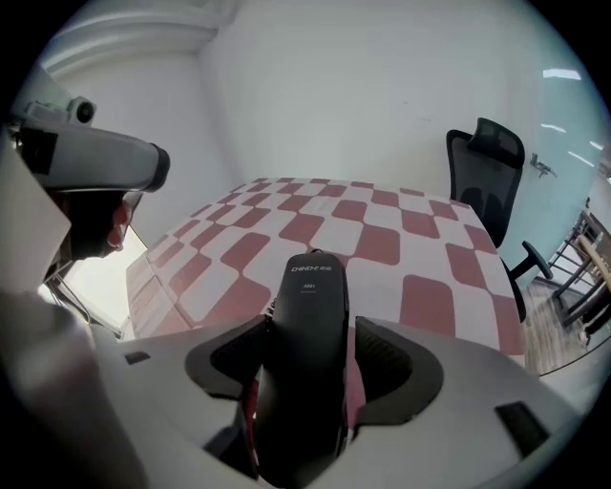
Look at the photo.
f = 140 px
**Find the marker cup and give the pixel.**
This photo doesn't show any marker cup.

**Please tell me the depth of the spot at (358, 258) as seen from the camera. (in millimetres)**
Around 193 millimetres

**What's the camera's distance to the can, in millimetres?**
I don't see any can in this image.

